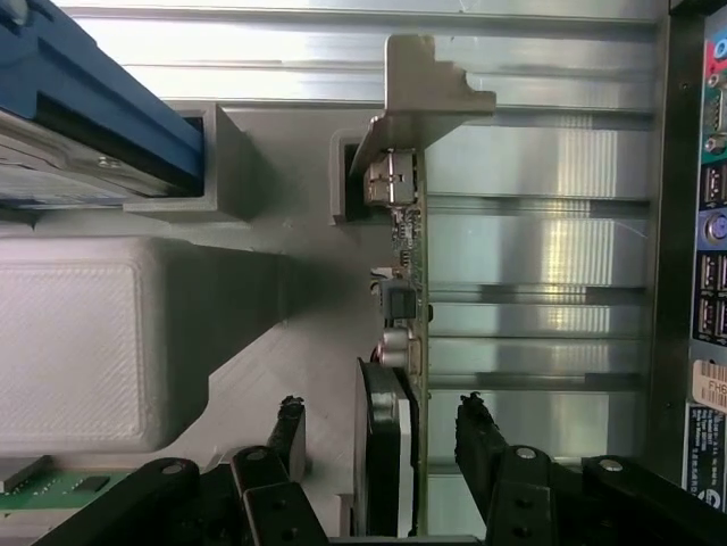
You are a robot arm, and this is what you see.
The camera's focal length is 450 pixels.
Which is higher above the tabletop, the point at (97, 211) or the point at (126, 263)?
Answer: The point at (126, 263)
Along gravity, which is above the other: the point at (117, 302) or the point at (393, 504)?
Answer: The point at (117, 302)
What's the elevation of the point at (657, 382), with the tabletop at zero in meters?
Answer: 0.017 m
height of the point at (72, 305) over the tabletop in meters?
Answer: 0.141 m
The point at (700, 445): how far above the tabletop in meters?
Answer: 0.019 m
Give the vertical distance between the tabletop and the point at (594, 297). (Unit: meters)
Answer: 0.000 m
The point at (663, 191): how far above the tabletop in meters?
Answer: 0.018 m
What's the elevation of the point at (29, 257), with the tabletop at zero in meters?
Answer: 0.140 m
